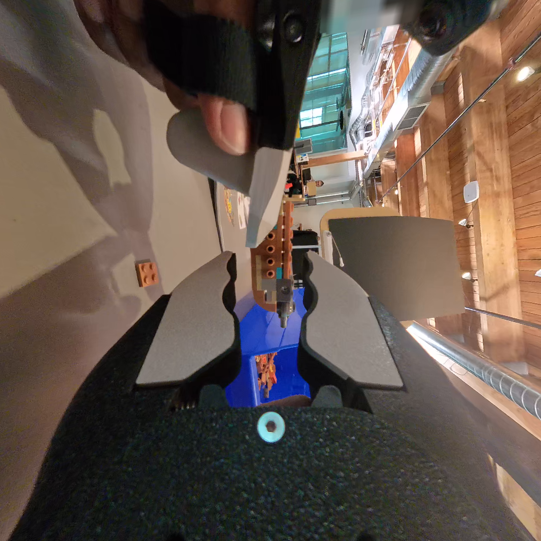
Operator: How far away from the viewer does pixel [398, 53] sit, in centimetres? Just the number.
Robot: 472.0
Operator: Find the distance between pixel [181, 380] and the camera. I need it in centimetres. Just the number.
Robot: 6.2
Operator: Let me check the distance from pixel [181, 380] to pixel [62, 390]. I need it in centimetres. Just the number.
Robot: 8.7
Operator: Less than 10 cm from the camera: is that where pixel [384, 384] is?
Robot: Yes.
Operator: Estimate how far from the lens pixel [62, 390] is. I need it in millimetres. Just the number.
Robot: 105
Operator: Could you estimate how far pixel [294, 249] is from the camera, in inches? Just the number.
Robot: 113.0
